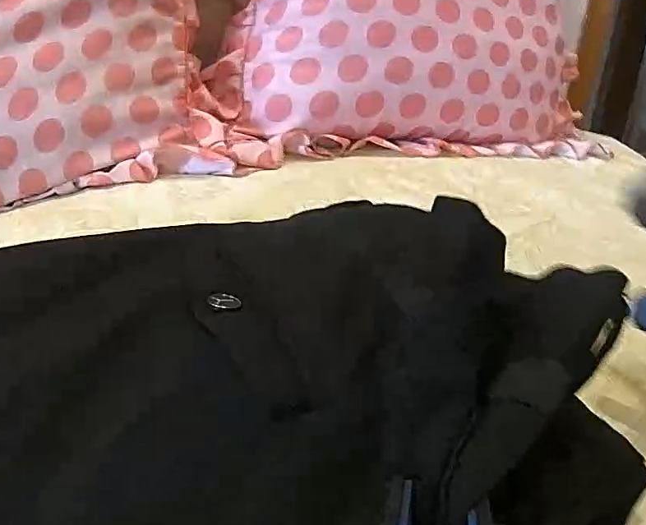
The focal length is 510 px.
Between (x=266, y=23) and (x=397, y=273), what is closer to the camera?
(x=397, y=273)

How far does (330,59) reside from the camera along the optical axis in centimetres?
45.3

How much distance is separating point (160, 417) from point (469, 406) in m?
0.092

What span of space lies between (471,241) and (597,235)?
211 mm

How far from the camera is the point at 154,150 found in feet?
1.353

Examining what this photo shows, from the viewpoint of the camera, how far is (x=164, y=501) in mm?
122

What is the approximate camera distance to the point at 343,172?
0.420 metres

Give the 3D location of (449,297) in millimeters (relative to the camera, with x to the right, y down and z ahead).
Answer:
(41, 11, 159)

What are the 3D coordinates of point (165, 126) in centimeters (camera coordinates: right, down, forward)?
(-14.2, -12.3, 42.7)

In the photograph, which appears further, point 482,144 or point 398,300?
point 482,144

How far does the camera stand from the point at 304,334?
17.5 cm

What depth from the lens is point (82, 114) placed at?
0.389 meters

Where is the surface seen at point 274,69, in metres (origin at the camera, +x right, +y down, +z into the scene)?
(-0.054, -0.186, 0.464)

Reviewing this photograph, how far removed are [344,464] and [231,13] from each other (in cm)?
52.1

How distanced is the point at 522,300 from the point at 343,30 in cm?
37.1

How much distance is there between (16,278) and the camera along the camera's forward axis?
0.718 feet

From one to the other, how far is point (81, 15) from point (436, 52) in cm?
33.2

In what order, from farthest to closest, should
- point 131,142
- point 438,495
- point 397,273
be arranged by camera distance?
point 131,142, point 397,273, point 438,495

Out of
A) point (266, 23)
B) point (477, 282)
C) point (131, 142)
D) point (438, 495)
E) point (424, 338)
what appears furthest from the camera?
point (266, 23)

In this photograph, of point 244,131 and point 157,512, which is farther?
point 244,131

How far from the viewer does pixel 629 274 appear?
0.293m

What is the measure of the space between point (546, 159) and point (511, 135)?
49mm

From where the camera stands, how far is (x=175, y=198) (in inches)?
14.53
